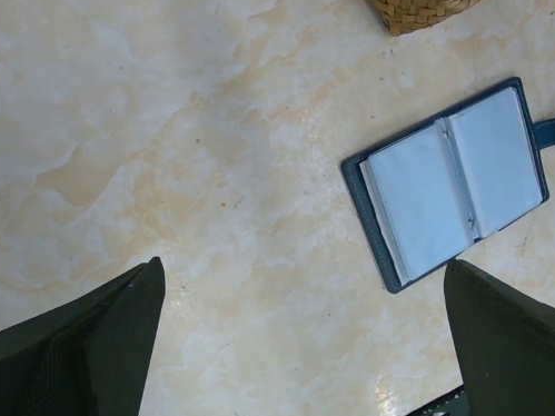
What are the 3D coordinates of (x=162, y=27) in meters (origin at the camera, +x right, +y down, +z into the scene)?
(-0.064, -0.101, 0.273)

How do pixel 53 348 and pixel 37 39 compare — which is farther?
pixel 37 39

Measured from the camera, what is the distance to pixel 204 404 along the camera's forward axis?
0.312 m

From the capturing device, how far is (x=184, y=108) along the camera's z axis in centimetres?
28.3

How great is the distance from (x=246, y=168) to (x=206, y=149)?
0.027m

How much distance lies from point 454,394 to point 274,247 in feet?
0.664

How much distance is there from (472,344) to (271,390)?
23.0 centimetres

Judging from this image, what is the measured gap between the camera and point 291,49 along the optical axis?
0.976ft

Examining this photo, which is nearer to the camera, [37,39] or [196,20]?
[37,39]

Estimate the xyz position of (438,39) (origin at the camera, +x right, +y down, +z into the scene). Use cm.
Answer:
(11.2, -11.7, 32.8)

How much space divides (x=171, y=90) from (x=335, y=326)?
0.620 ft

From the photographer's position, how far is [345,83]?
0.311 metres

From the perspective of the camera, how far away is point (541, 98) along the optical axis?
0.363 meters

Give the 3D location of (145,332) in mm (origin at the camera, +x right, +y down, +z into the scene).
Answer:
(-36, 34, 133)

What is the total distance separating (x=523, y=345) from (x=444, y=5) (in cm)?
22.0

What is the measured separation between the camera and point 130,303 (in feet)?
0.402

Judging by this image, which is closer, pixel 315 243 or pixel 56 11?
pixel 56 11

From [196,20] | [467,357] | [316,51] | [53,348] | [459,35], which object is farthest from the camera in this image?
[459,35]

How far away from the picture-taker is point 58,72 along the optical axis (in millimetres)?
261

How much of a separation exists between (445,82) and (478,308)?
0.838 ft

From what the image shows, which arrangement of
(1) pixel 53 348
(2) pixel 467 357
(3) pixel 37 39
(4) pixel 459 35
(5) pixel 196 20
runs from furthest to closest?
(4) pixel 459 35 → (5) pixel 196 20 → (3) pixel 37 39 → (2) pixel 467 357 → (1) pixel 53 348

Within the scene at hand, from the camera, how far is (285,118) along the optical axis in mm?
302

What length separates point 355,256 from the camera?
1.088ft
